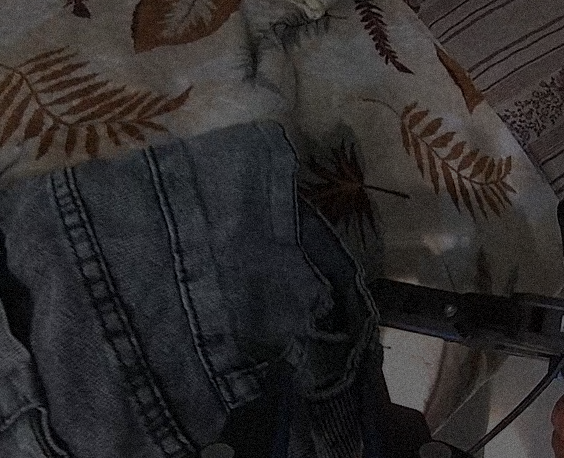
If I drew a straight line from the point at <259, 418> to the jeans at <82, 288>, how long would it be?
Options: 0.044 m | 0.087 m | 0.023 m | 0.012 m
0.087 m
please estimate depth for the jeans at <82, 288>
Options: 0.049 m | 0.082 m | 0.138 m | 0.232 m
0.138 m
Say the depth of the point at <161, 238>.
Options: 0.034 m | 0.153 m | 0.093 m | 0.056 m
0.153 m
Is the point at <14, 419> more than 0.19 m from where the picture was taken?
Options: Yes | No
No
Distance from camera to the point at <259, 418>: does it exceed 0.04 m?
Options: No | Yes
Yes
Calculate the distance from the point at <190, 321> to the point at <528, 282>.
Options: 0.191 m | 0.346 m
0.346 m
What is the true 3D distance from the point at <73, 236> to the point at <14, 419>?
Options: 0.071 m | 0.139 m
0.071 m
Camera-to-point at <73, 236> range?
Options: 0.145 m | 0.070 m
0.145 m
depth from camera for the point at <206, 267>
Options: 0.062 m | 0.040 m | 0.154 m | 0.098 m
0.154 m
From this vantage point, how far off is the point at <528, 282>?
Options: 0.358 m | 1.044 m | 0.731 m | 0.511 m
0.358 m
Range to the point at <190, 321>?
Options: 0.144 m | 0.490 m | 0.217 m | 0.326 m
0.144 m
